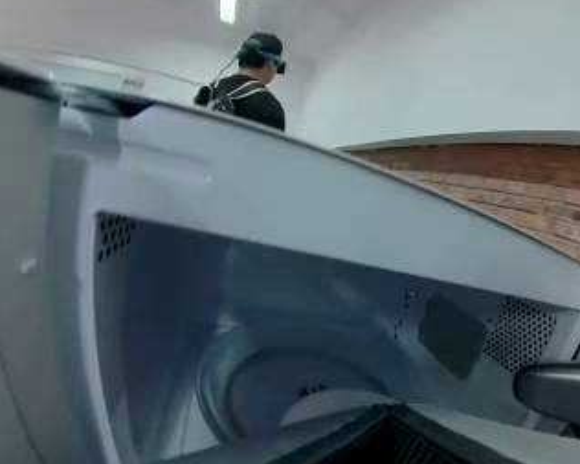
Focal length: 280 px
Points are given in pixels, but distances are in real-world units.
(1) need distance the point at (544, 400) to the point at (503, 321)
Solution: Just about 11.6 cm.
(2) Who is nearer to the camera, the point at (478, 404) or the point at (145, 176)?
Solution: The point at (145, 176) is nearer.
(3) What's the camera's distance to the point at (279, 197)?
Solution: About 8.6 cm.
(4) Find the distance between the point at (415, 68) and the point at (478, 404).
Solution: Estimated: 180.4 cm.
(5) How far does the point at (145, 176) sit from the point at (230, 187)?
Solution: approx 2.4 cm
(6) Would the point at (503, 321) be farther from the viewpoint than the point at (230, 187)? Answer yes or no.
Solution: Yes.
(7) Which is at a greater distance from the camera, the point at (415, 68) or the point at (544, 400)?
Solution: The more distant is the point at (415, 68).
